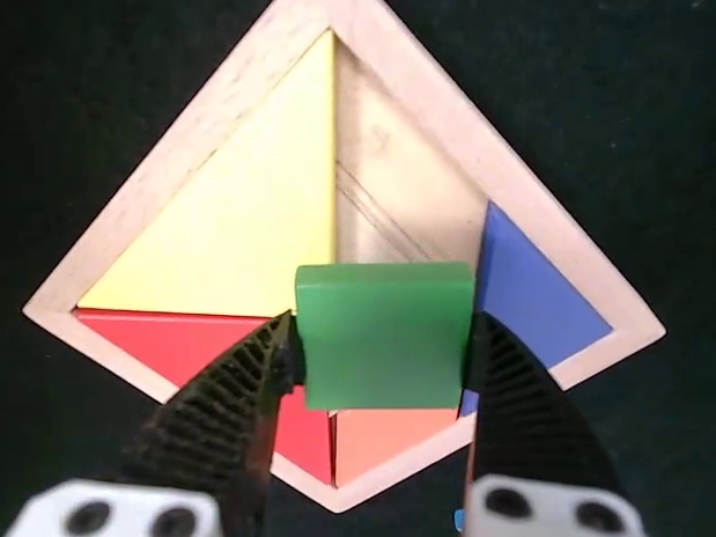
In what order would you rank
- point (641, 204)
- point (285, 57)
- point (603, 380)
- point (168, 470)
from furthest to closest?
1. point (603, 380)
2. point (641, 204)
3. point (285, 57)
4. point (168, 470)

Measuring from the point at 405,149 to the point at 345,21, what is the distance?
30mm

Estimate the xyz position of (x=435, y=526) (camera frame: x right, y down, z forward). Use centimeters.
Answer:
(2.9, 9.5, 19.7)

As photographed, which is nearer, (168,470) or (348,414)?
(168,470)

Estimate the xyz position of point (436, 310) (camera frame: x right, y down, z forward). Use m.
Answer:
(0.017, 0.009, 0.113)

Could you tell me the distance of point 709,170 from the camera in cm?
12.1

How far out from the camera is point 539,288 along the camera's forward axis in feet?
0.433

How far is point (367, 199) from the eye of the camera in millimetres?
125

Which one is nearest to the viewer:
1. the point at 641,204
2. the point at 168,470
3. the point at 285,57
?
the point at 168,470

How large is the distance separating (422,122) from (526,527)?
3.05 inches

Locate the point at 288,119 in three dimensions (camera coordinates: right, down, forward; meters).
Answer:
(-0.015, -0.032, 0.113)

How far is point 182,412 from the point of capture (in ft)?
0.314

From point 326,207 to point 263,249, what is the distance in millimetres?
20

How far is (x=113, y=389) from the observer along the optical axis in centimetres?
16.5

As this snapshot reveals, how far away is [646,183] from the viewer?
0.405ft

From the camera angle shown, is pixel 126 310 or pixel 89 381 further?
pixel 89 381

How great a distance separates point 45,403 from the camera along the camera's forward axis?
16.9cm

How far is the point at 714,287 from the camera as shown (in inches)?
5.43

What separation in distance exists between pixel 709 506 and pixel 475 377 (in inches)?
5.55

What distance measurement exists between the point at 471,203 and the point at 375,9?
0.048 m

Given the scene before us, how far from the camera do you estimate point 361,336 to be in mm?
118

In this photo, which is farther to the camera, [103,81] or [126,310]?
[126,310]
